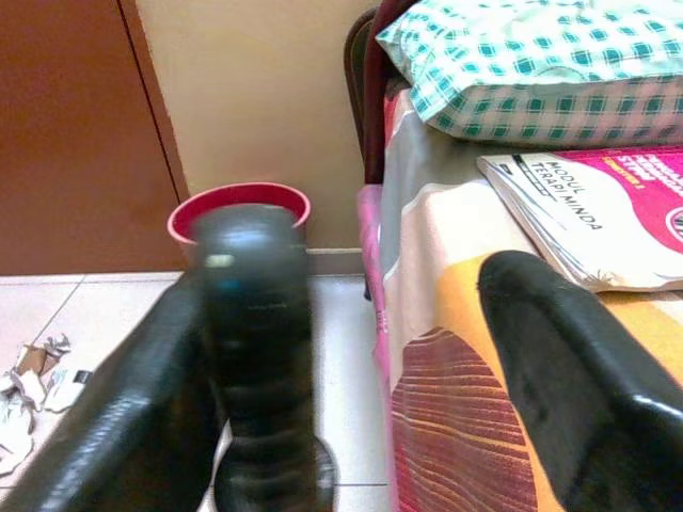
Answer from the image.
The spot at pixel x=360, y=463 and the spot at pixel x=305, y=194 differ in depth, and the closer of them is the spot at pixel x=360, y=463.
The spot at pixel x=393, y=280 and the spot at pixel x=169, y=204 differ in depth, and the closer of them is the spot at pixel x=393, y=280.
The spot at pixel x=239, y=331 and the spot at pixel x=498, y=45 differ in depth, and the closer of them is the spot at pixel x=239, y=331.
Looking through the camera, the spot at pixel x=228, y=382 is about 69 mm away.
